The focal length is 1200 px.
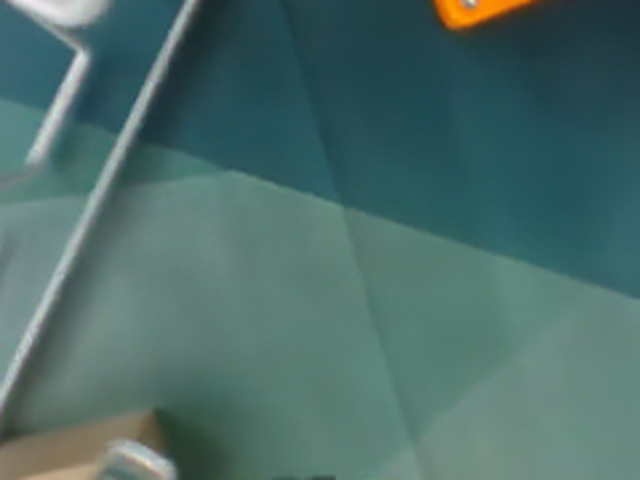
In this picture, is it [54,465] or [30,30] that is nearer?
[54,465]

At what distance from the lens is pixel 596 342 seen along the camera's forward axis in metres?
0.434

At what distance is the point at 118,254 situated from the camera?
1.415 feet

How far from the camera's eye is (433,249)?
0.430 metres

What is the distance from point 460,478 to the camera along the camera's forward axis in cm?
43.9

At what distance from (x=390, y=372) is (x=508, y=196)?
7.6 cm

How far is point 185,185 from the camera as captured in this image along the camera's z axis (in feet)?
1.403

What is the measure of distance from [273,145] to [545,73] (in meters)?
0.099

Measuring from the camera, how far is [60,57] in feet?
1.382

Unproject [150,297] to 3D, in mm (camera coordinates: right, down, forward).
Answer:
(-61, 20, 433)

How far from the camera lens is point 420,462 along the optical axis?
1.443 feet

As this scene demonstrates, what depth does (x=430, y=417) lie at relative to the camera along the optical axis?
0.438 m

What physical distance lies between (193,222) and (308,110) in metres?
0.057

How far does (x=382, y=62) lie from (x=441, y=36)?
0.89 inches

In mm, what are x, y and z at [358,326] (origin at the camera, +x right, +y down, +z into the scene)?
(14, 31, 434)

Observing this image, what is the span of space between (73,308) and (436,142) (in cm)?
14.2

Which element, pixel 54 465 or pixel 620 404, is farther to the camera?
pixel 620 404

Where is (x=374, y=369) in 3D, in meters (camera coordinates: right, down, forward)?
(0.020, 0.046, 0.436)

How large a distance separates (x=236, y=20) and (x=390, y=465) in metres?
0.169

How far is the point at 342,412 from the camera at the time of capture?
0.438 metres
